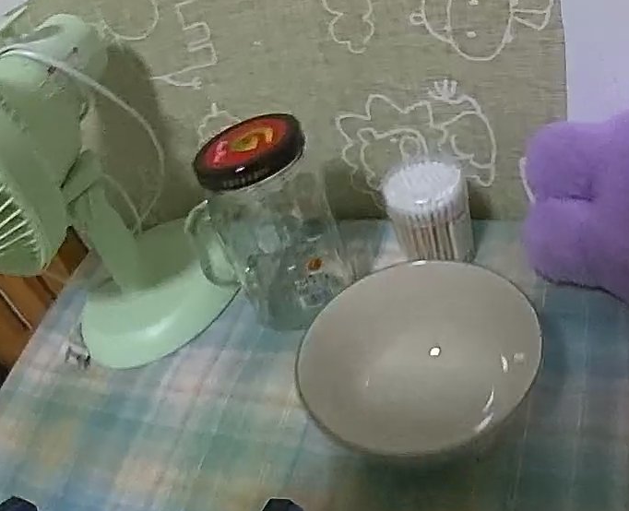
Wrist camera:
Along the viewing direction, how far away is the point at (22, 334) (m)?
0.90 m
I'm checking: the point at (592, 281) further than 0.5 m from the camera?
No
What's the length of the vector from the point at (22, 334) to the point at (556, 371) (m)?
0.89 m
